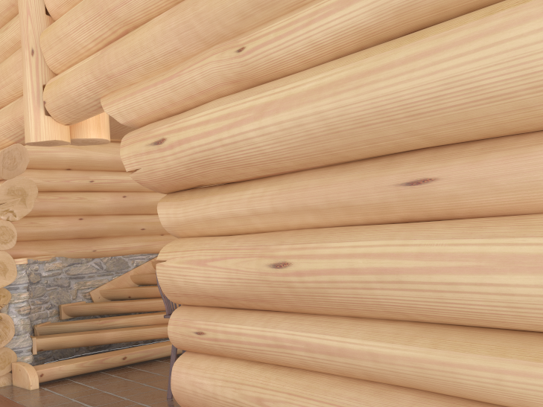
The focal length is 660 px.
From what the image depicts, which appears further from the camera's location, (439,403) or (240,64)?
(240,64)

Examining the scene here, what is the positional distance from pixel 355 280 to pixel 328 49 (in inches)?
45.2

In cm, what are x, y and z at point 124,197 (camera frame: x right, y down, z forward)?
(-227, -9, 1043)

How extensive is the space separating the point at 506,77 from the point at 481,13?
0.31m

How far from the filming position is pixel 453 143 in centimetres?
282

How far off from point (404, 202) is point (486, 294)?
628mm

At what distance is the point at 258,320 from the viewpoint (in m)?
3.70

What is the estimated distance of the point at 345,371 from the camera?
3.13m

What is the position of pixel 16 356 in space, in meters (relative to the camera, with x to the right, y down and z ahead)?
(-3.07, 1.84, 8.09)

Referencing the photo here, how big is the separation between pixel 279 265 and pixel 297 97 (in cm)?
86

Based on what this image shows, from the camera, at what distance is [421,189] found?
9.22 feet

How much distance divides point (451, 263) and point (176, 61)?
260 centimetres

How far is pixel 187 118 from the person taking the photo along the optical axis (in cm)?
416

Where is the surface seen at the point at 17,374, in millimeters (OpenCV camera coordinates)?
(-2990, 2023, 7919)

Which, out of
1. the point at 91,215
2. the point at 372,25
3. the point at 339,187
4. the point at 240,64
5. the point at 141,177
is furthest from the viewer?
the point at 91,215

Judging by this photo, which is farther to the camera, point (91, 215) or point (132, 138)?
point (91, 215)

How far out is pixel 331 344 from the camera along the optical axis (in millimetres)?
3160

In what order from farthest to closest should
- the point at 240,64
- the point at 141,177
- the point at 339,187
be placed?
the point at 141,177, the point at 240,64, the point at 339,187

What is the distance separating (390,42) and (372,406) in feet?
5.38

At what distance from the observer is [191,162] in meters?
4.10

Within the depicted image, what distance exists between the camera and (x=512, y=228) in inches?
96.0

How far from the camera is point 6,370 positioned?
801 centimetres

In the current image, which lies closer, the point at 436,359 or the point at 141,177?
the point at 436,359
